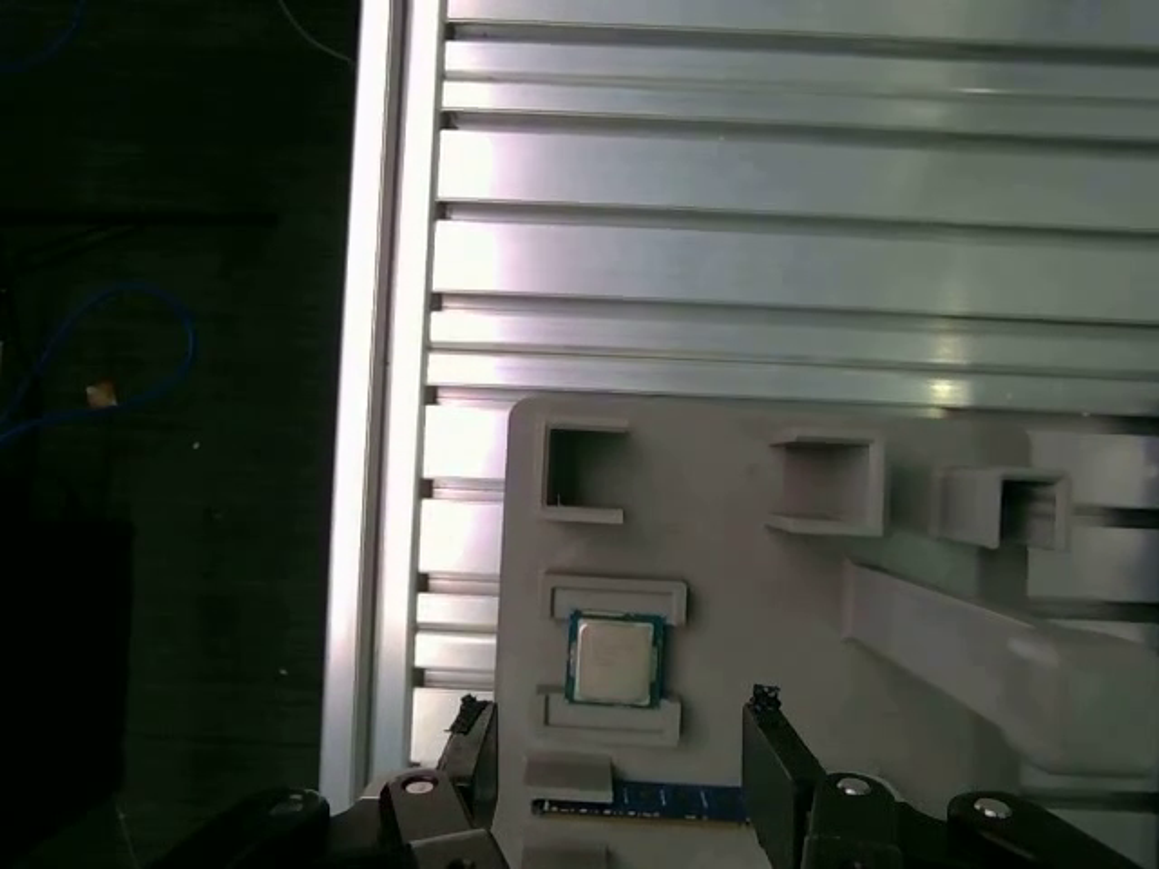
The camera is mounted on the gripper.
Edge to edge, the cpu spans 0.038 m.
Going straight from the memory stick @ x=674, y=797 to the cpu @ x=616, y=658 covers 0.060 m.
